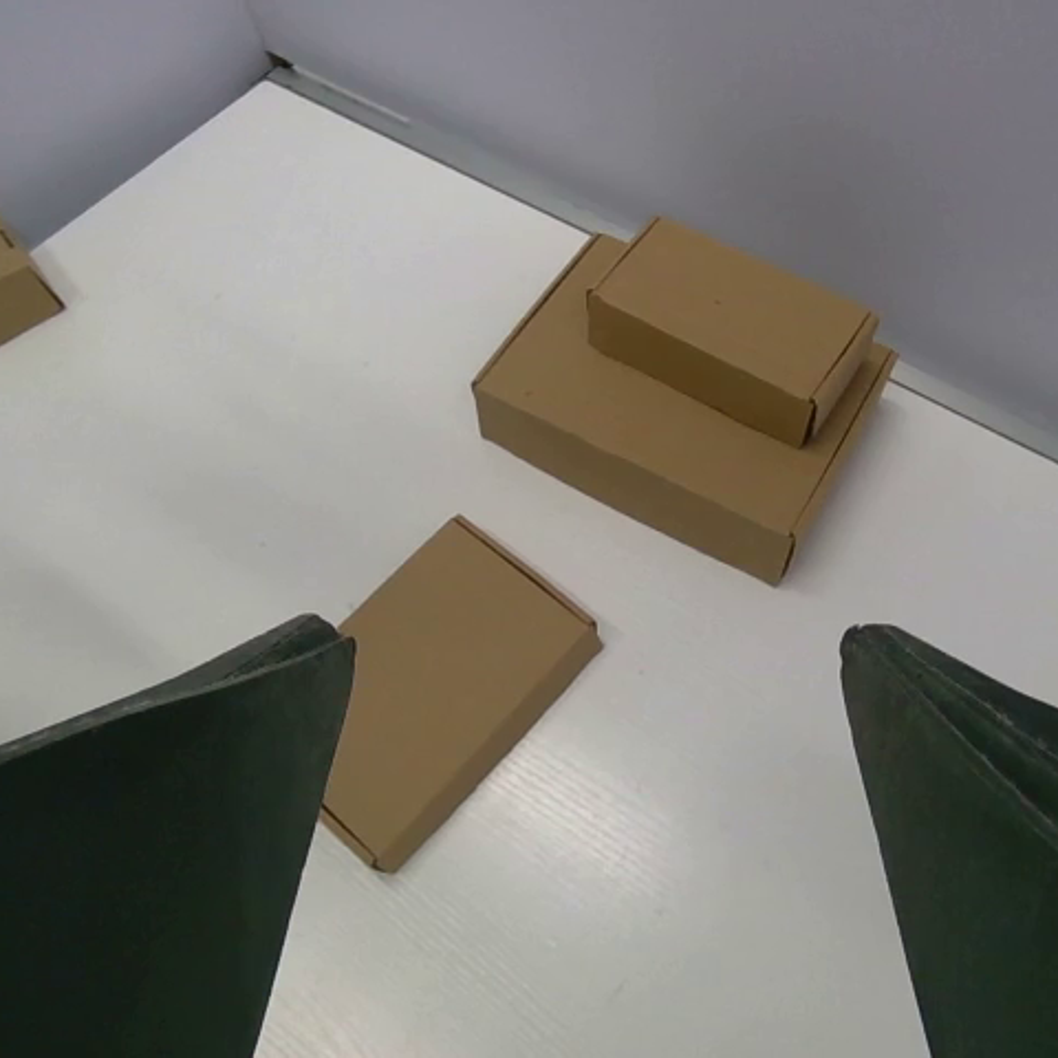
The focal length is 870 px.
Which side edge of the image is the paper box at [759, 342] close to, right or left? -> right
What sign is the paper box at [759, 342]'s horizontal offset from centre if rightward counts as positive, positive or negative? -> positive
